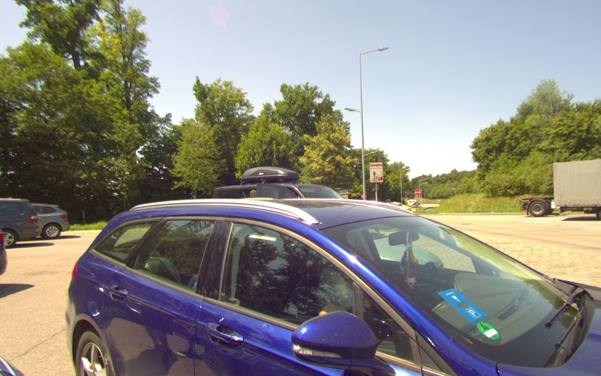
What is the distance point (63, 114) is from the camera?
1020 inches

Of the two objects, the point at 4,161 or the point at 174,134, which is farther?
the point at 174,134

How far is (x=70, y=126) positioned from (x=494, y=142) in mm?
45288

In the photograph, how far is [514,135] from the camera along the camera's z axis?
44959 millimetres

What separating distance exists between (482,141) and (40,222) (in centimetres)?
4780

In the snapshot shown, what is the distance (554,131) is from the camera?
37408 mm

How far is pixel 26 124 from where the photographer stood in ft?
76.6

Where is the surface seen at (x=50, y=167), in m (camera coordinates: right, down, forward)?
(-16.74, -1.31, 24.97)

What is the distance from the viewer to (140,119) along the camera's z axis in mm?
37024

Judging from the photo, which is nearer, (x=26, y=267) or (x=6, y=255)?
(x=6, y=255)

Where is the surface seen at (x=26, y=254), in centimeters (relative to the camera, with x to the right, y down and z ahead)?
(-830, 197, 1123)

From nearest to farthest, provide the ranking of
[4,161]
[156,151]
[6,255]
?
[6,255], [4,161], [156,151]

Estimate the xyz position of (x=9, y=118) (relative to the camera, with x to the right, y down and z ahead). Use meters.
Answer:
(-20.25, -4.67, 26.10)

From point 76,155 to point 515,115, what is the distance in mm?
60476

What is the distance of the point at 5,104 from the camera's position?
85.5 ft

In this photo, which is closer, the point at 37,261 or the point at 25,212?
the point at 37,261

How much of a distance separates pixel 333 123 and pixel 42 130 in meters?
19.5

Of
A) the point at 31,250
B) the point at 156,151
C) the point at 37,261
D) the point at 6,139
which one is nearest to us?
the point at 37,261

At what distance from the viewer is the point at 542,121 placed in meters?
43.5

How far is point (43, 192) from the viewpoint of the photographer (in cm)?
2414

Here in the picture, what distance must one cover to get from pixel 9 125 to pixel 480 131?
52511 millimetres

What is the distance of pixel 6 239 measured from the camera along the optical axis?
6.71 m

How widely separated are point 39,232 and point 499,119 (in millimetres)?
50220
